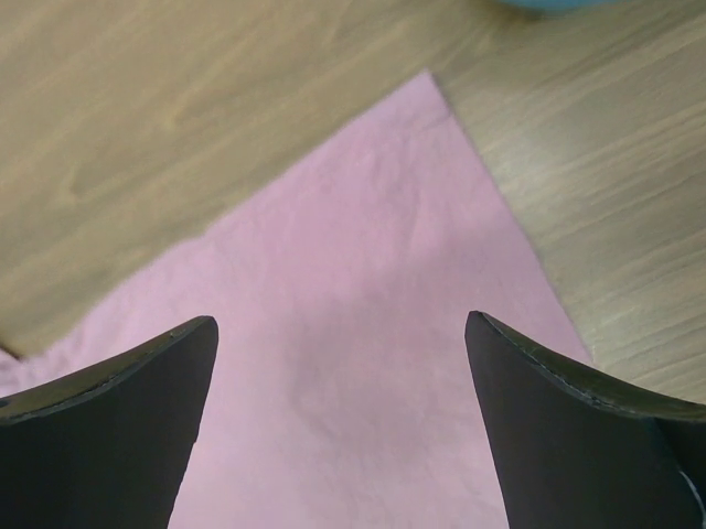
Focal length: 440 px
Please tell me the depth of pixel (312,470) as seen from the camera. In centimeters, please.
roughly 31.0 centimeters
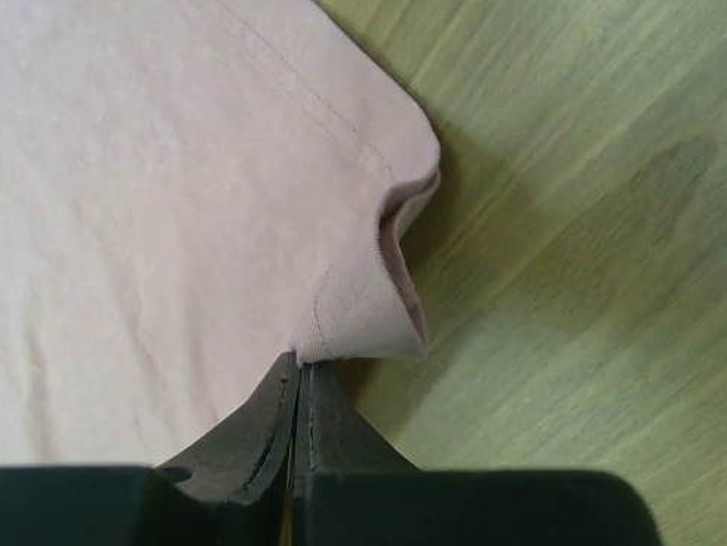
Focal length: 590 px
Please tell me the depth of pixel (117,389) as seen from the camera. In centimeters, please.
roughly 26.3 centimeters
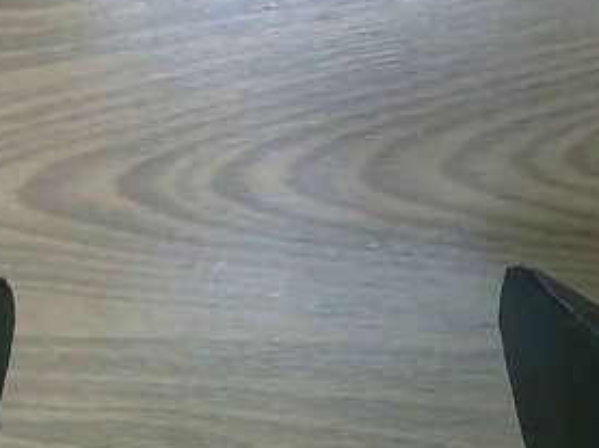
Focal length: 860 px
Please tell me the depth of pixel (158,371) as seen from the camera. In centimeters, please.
roughly 24.1 centimeters
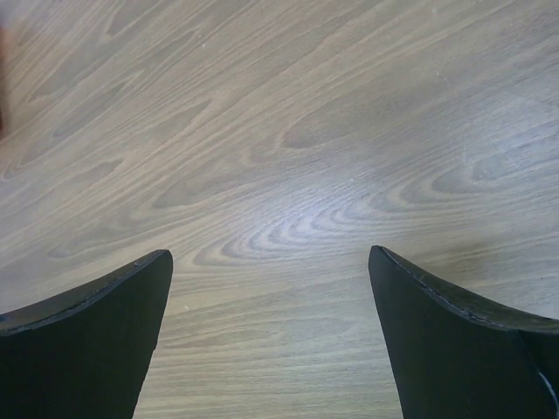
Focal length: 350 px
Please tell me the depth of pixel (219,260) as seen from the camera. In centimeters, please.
roughly 30.5 centimeters
